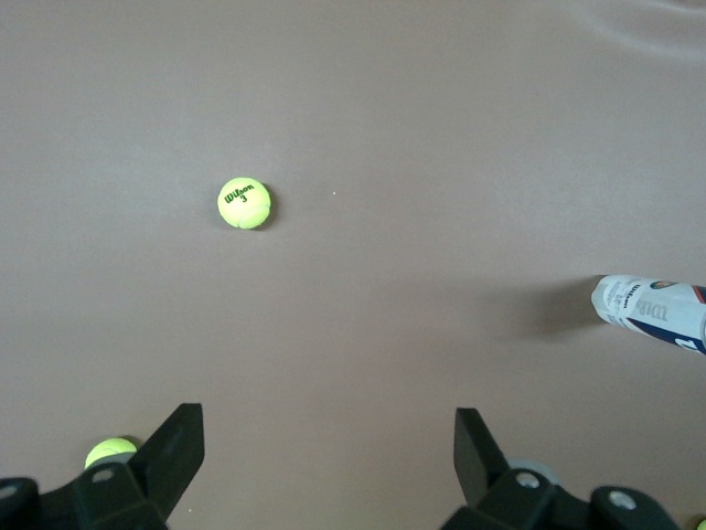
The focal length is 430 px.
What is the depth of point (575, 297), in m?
0.636
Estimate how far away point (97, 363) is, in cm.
62.7
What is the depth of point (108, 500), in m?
0.100
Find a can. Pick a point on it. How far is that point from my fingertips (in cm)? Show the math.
Where the fingertips would meet: pixel (329, 431), depth ≈ 16.4 cm
Can: pixel (663, 309), depth ≈ 48.3 cm
Forward = object depth − fingertip depth = 48.3 − 16.4 = 31.9 cm
Right of the fingertips ≈ 36.0 cm
Down from the fingertips ≈ -1.7 cm
Total distance = √(forward² + right² + down²) = √(31.9² + 36.0² + (-1.7)²) = 48.1 cm
